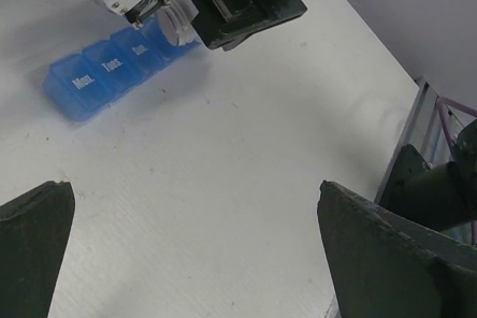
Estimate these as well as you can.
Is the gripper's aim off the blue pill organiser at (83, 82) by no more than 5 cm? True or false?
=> false
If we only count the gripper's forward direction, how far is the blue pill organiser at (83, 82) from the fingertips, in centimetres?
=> 11.5 cm
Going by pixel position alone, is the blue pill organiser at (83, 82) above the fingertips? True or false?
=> true
